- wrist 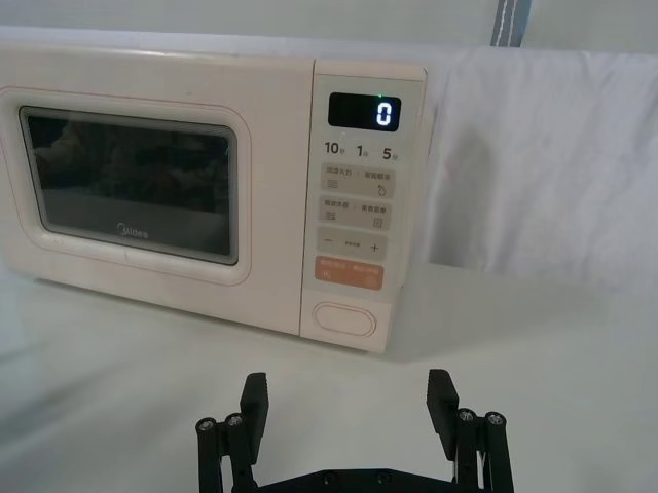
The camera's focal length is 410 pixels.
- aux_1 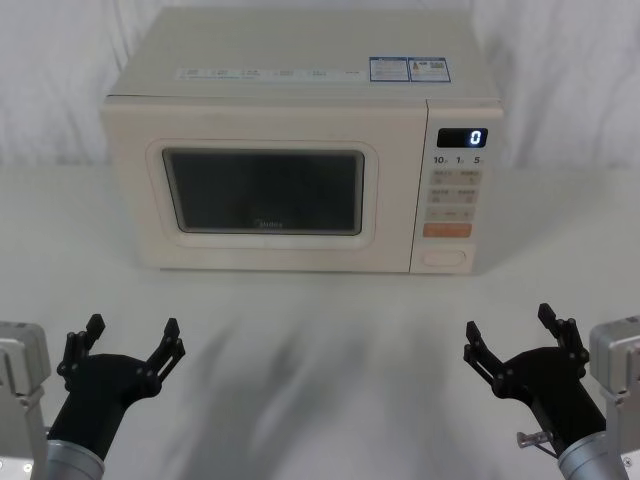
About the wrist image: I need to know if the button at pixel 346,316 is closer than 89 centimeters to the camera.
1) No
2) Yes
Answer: 2
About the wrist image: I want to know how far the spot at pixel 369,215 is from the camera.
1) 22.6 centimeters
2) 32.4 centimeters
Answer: 2
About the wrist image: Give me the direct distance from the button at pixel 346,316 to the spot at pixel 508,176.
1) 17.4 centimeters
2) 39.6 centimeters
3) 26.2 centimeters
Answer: 2
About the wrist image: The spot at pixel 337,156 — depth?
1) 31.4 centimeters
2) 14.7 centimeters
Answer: 1
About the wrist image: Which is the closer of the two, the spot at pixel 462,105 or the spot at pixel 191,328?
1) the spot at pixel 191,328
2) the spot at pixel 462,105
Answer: 1
